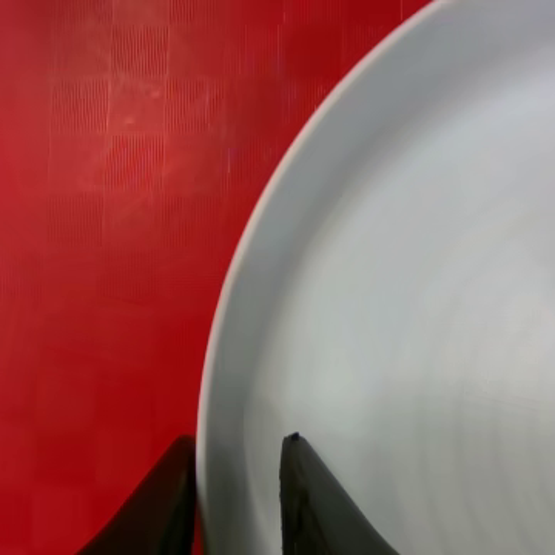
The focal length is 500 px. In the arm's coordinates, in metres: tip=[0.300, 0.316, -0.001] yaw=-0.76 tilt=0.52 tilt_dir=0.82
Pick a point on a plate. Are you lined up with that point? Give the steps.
Plate: at (475, 326)
Where the gripper would land: (237, 459)
Error right in the image ≈ 0.046 m
Error up in the image ≈ 0.026 m
Image right, in the arm's axes = (cos(yaw), sin(yaw)) = (cos(-0.76), sin(-0.76)) = (0.725, -0.689)
Image up, in the arm's axes = (-sin(yaw), cos(yaw)) = (0.689, 0.725)
Move = error right × image right + error up × image up = 0.046 × (0.725, -0.689) + 0.026 × (0.689, 0.725) = (0.051, -0.013) m
Target = tip + move = (0.300, 0.316) + (0.051, -0.013) = (0.351, 0.303) m
Distance to move = √(0.051² + (-0.013)²) = 0.053 m
Lined up (within 0.02 m)? 0.053 ≥ 0.02, so no
